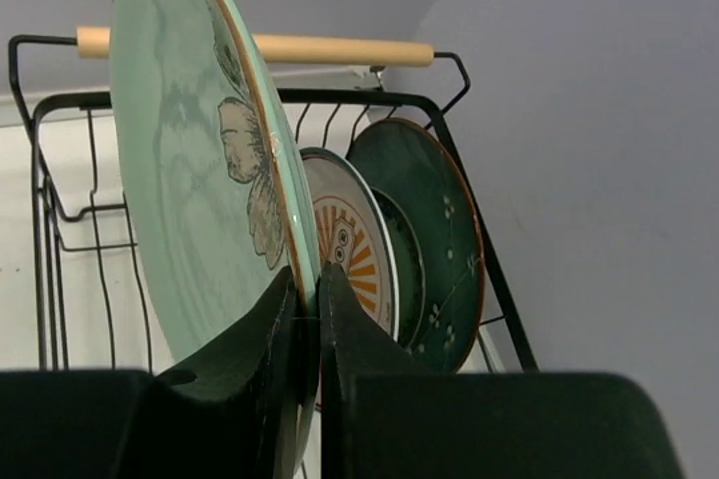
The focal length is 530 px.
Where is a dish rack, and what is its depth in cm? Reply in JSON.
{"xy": [324, 102], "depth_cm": 41.4}
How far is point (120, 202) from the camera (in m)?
0.465
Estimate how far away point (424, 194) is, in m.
0.380
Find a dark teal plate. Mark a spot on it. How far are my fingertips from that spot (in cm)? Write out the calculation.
Where the fingertips would meet: at (313, 274), depth ~ 14.9 cm
Dark teal plate: at (402, 162), depth ~ 39.5 cm
Forward = object depth - fingertip depth = 39.5 - 14.9 = 24.6 cm
Right of the fingertips ~ 5.8 cm
Down from the fingertips ~ -5.2 cm
Total distance = sqrt(forward**2 + right**2 + down**2) = sqrt(24.6**2 + 5.8**2 + (-5.2)**2) = 25.8 cm
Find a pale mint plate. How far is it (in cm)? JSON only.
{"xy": [210, 156], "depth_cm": 21.0}
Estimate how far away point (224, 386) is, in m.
0.068
